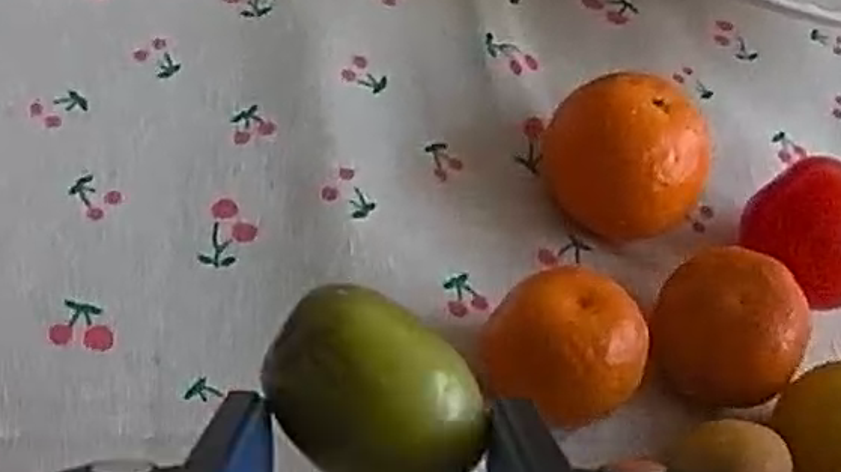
From the camera's view, to reach the green fruit at pixel x=366, y=391, which way must the orange at pixel x=625, y=154 travel horizontally?
Answer: left
Thinking about the red tomato at pixel x=817, y=214, would the green fruit at pixel x=366, y=391 need to go farther away from the camera or closer to the camera to end up in the same spot?
Answer: farther
The red tomato at pixel x=817, y=214 is fixed in place; which horizontal direction should the orange at pixel x=625, y=154 be shifted to reach it?
Answer: right
Is the green fruit at pixel x=366, y=391 too wide for a 20 millimetres grip?
Answer: yes
